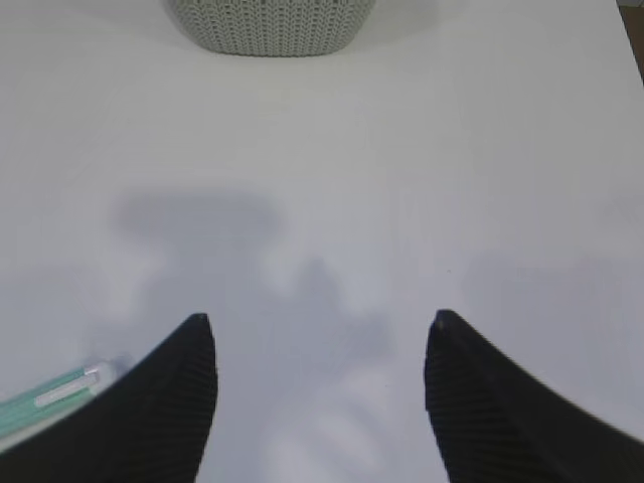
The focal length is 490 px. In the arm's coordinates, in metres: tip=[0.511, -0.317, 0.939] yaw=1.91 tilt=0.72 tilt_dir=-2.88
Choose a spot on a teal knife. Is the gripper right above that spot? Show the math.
Teal knife: pixel (45, 403)
Going straight down, the gripper lands at: (294, 352)
Error right in the picture ≈ -0.122 m
Error up in the picture ≈ -0.023 m
Picture right, in the arm's axes = (cos(yaw), sin(yaw)) = (cos(1.91), sin(1.91)) = (-0.333, 0.943)
Picture up, in the arm's axes = (-sin(yaw), cos(yaw)) = (-0.943, -0.333)
Move = error right · picture right + error up · picture up = -0.122 · (-0.333, 0.943) + (-0.023) · (-0.943, -0.333) = (0.062, -0.107) m
New position = tip + move = (0.511, -0.317) + (0.062, -0.107) = (0.573, -0.424) m
Length of the move = √(0.062² + (-0.107)²) = 0.124 m
Lined up (within 0.02 m)? 0.124 ≥ 0.02, so no
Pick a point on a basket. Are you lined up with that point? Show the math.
Basket: pixel (267, 26)
Going straight down, the gripper lands at: (294, 352)
Error right in the picture ≈ -0.018 m
Error up in the picture ≈ 0.197 m
Picture right, in the arm's axes = (cos(yaw), sin(yaw)) = (cos(1.91), sin(1.91)) = (-0.333, 0.943)
Picture up, in the arm's axes = (-sin(yaw), cos(yaw)) = (-0.943, -0.333)
Move = error right · picture right + error up · picture up = -0.018 · (-0.333, 0.943) + 0.197 · (-0.943, -0.333) = (-0.180, -0.083) m
New position = tip + move = (0.511, -0.317) + (-0.180, -0.083) = (0.331, -0.400) m
Length of the move = √((-0.180)² + (-0.083)²) = 0.198 m
Lined up (within 0.02 m)? 0.198 ≥ 0.02, so no
